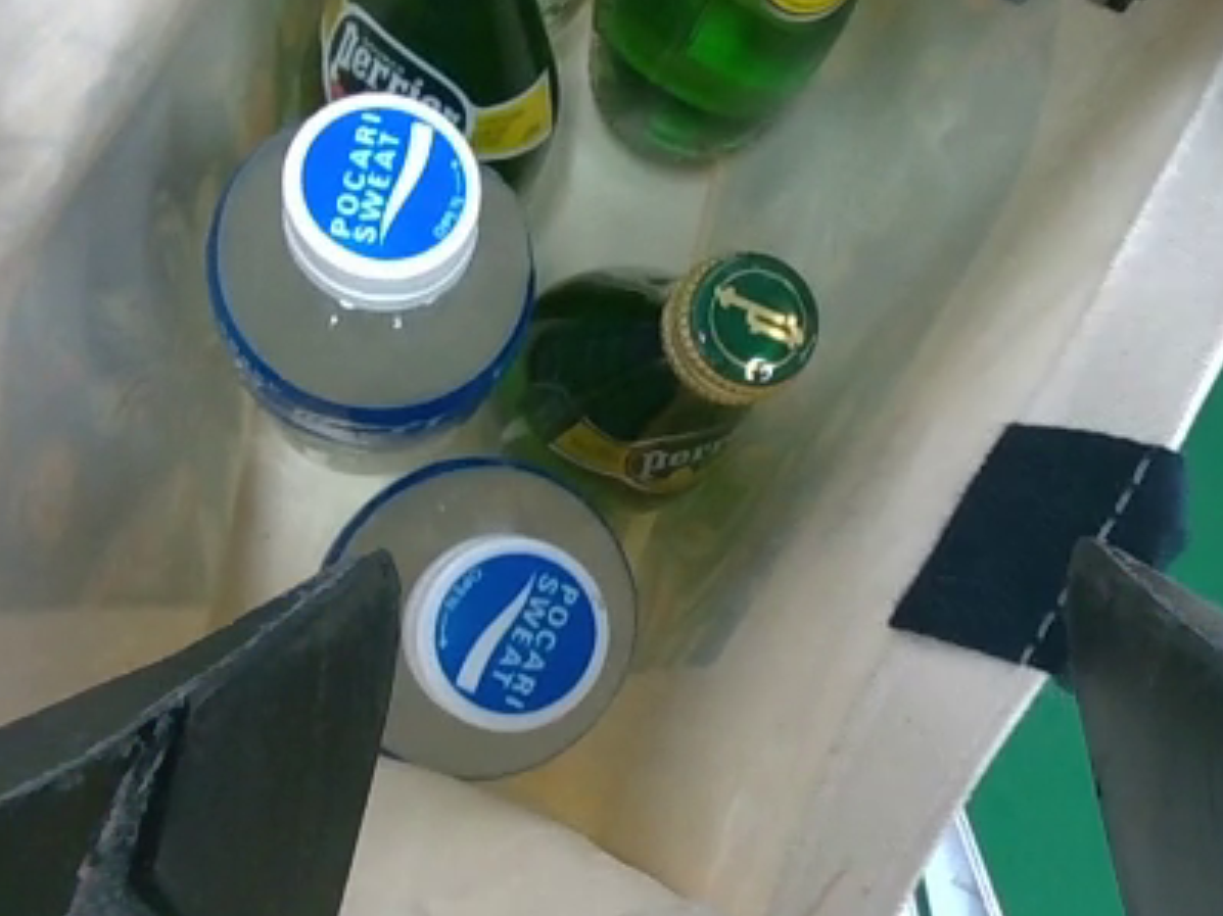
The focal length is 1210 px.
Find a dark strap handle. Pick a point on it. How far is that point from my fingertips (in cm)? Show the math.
Where the fingertips would meet: pixel (727, 583), depth ≈ 14.9 cm
Dark strap handle: pixel (1028, 534), depth ≈ 17.4 cm
Ahead = object depth - fingertip depth = 17.4 - 14.9 = 2.5 cm
Right of the fingertips ≈ 4.3 cm
Down from the fingertips ≈ -0.4 cm
Straight-line distance = √(ahead² + right² + down²) = √(2.5² + 4.3² + (-0.4)²) = 5.0 cm
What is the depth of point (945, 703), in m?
0.17
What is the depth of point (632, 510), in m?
0.31
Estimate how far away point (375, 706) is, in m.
0.14
